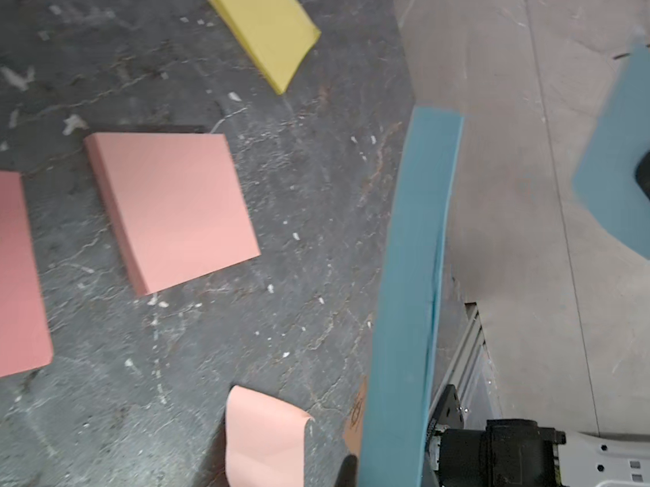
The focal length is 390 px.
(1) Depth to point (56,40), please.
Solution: 20.7 centimeters
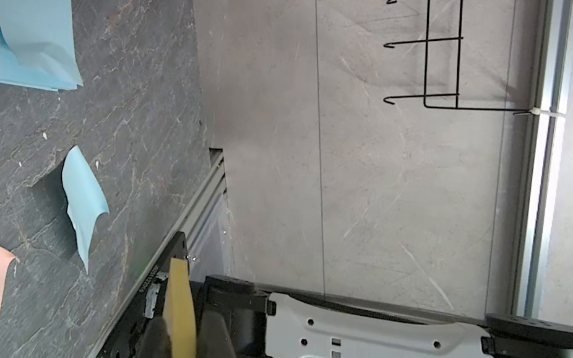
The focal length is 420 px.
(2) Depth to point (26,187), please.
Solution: 28.2 centimeters
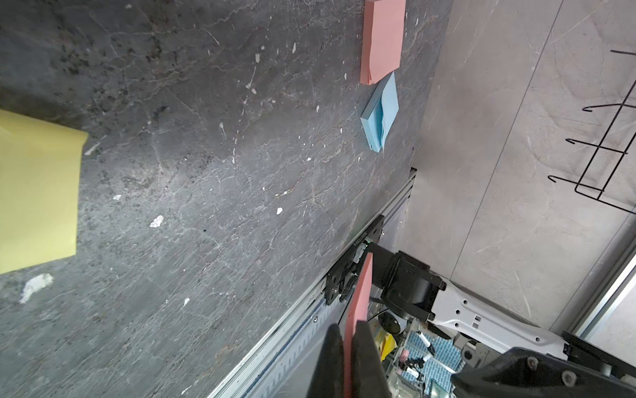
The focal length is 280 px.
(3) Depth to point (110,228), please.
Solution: 15.3 centimeters
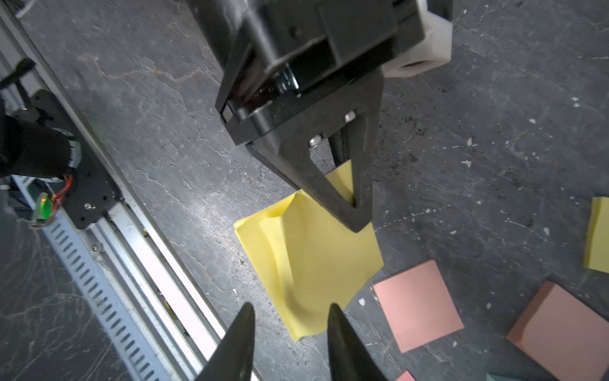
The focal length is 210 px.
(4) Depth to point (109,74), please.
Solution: 31.2 centimeters
